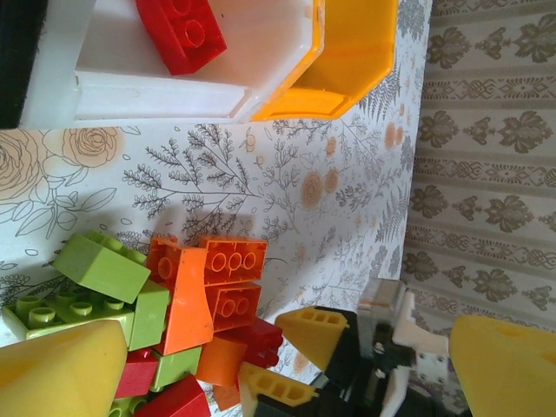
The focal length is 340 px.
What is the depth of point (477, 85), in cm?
58.0
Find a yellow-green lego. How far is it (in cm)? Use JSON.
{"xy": [33, 317], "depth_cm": 14.3}
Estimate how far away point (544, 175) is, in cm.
54.9
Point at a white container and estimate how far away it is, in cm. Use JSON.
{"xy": [101, 74], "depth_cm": 12.7}
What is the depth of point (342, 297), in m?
0.47
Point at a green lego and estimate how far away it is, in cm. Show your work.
Position in the image: (95, 261)
Edges: (66, 244), (142, 286)
Apparent size = √((142 - 66)² + (286 - 244)²) = 87 px
True size ≈ 4.2 cm
Distance = focal length · true size / apparent size = 340 · 4.2 / 87 = 16.4 cm
